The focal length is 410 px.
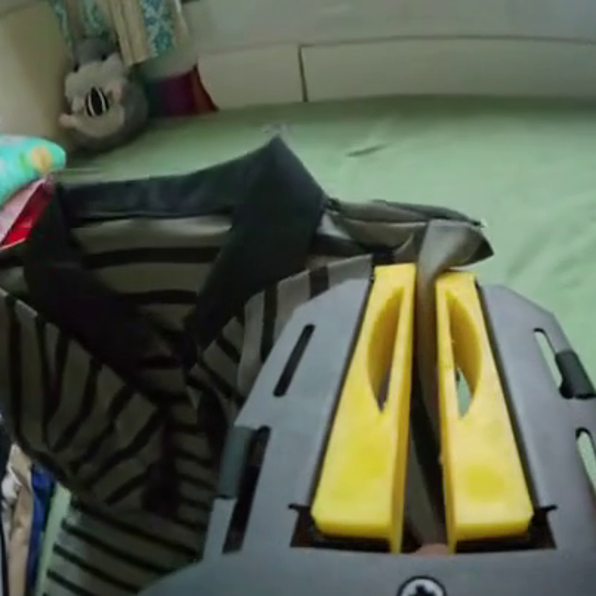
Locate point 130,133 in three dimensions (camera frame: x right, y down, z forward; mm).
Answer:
(-609, -544, 1368)

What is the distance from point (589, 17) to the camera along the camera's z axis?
80.1cm

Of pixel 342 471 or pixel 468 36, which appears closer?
pixel 342 471

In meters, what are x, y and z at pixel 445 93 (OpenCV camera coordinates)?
(0.423, -0.636, 1.123)

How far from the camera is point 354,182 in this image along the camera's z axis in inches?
33.91

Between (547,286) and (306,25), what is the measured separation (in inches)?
42.31

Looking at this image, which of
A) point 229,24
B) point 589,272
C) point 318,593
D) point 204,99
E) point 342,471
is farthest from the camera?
point 204,99

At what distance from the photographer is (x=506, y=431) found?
67mm

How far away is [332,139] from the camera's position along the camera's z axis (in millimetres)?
1044

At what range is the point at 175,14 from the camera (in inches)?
46.46

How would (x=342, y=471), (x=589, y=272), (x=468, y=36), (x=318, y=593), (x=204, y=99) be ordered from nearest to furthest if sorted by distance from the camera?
(x=318, y=593)
(x=342, y=471)
(x=589, y=272)
(x=468, y=36)
(x=204, y=99)

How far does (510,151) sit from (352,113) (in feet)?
1.69

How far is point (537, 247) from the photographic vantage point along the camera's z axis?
0.58m

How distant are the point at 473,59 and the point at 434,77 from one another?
135mm

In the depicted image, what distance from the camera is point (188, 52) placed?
129.3cm

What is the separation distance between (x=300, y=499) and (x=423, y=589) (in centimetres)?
2.6

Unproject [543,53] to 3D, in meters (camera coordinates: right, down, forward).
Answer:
(0.667, -0.730, 0.926)

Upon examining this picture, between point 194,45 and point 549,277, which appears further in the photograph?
point 194,45

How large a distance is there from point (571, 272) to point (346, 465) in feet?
1.99

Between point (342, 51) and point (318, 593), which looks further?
point (342, 51)

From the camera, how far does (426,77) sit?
1111 millimetres

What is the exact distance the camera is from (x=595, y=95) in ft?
3.08

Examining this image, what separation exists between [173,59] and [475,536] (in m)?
1.60
